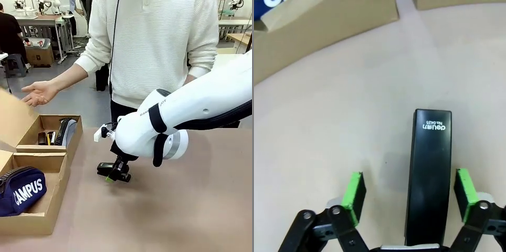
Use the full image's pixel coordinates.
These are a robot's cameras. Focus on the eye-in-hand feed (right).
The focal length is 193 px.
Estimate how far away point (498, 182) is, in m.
0.162
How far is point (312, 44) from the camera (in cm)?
17.0
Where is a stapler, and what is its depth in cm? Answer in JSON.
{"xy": [430, 168], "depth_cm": 12.8}
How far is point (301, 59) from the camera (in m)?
0.189
